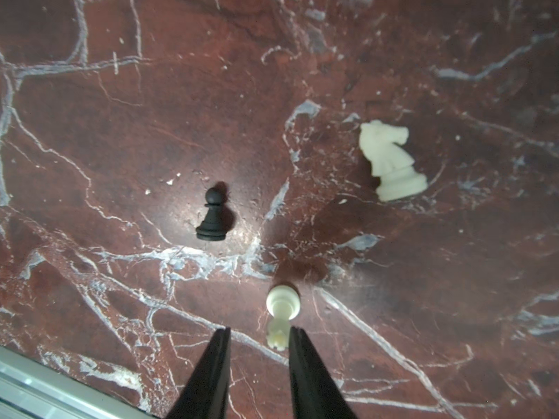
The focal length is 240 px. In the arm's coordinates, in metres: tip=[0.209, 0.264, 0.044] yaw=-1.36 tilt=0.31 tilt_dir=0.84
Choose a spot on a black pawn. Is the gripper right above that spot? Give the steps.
Black pawn: pixel (211, 232)
Spot straight below the gripper: (270, 295)
Offset right in the picture ~ -0.028 m
Offset up in the picture ~ 0.034 m
Picture right, in the arm's axes = (cos(yaw), sin(yaw)) = (cos(-1.36), sin(-1.36)) = (0.209, -0.978)
Picture up, in the arm's axes = (-sin(yaw), cos(yaw)) = (0.978, 0.209)
Move = offset right * picture right + offset up * picture up = -0.028 * (0.209, -0.978) + 0.034 * (0.978, 0.209) = (0.027, 0.034) m
Target = tip + move = (0.209, 0.264) + (0.027, 0.034) = (0.236, 0.298) m
Length of the move = sqrt(0.027**2 + 0.034**2) = 0.043 m
Lined up (within 0.02 m)? 0.043 >= 0.02, so no
